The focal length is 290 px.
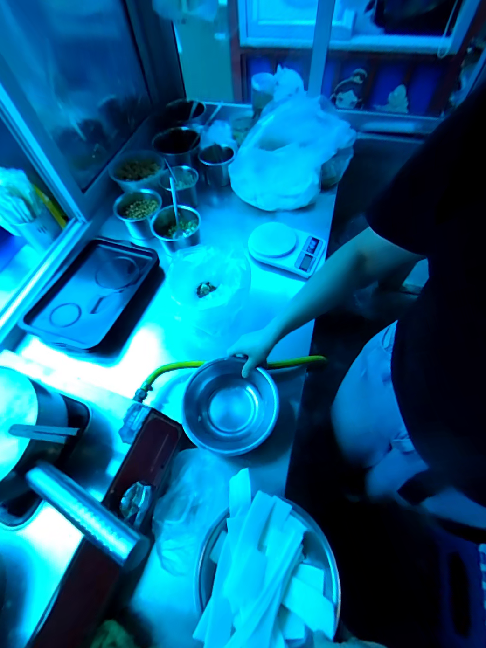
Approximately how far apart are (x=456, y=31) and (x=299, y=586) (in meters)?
2.255

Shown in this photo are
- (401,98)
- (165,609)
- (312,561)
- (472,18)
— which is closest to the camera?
(312,561)

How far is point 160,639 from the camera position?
1.450 ft

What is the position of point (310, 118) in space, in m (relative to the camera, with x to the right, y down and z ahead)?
(0.208, -0.634, 0.905)

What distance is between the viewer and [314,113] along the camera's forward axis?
898 mm

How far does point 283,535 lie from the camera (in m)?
0.436

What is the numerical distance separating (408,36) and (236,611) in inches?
97.75

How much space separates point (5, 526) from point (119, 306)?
437 millimetres

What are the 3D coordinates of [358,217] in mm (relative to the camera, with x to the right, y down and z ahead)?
(470, -434, 1190)

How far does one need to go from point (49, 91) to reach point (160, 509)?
4.172 ft

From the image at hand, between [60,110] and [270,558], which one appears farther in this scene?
[60,110]

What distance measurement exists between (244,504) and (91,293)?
599 millimetres

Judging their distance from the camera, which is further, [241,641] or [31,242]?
[31,242]

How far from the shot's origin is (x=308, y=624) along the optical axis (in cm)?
37.4

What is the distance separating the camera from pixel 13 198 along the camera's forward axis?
28.18 inches

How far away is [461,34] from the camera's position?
4.648ft

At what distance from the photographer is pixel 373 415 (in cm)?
53.5

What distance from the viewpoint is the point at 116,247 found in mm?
809

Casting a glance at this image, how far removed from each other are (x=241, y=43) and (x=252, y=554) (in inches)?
85.50

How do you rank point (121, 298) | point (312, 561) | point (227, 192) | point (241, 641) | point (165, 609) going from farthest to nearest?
point (227, 192), point (121, 298), point (165, 609), point (312, 561), point (241, 641)

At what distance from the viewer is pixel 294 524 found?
437mm

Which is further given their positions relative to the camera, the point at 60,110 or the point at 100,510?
the point at 60,110

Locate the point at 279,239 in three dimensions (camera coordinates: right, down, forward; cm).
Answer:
(10.4, -24.4, 84.7)
